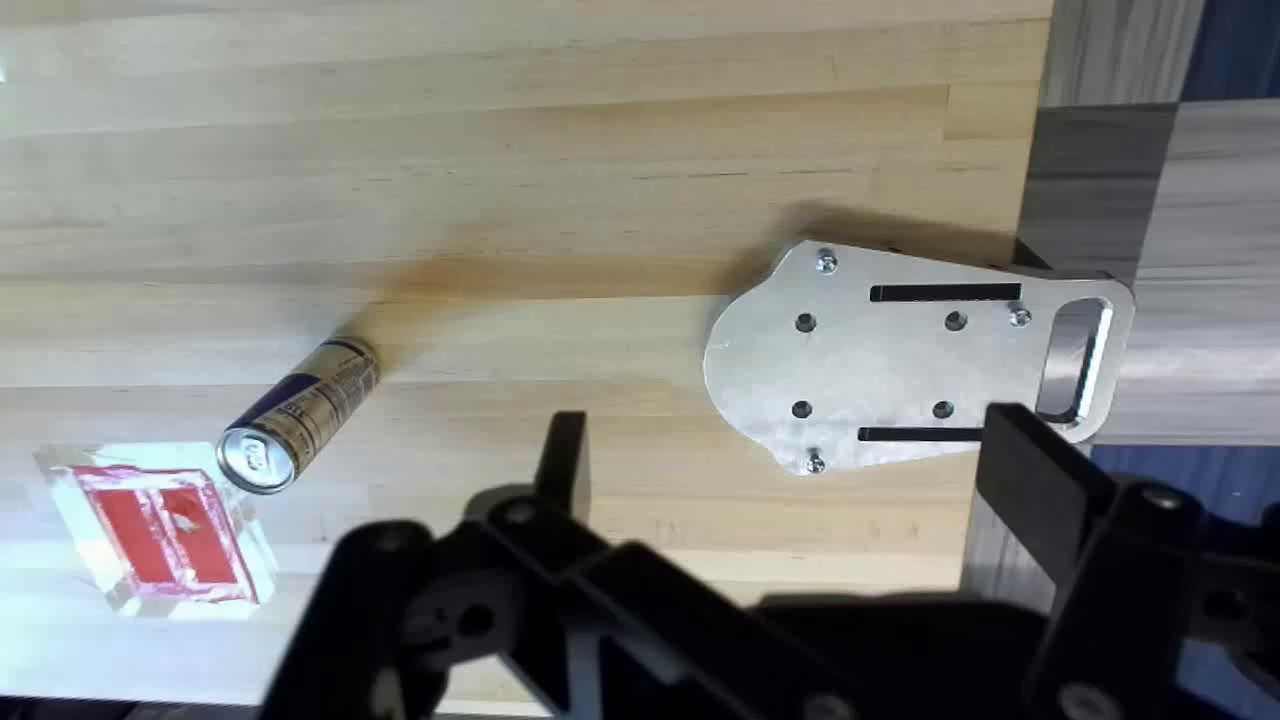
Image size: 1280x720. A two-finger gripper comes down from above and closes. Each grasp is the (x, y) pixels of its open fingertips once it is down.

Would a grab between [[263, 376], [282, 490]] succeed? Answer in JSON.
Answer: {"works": true}

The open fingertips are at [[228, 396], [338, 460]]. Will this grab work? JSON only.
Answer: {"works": true}

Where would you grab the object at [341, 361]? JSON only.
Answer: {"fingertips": [[232, 400], [323, 472]]}

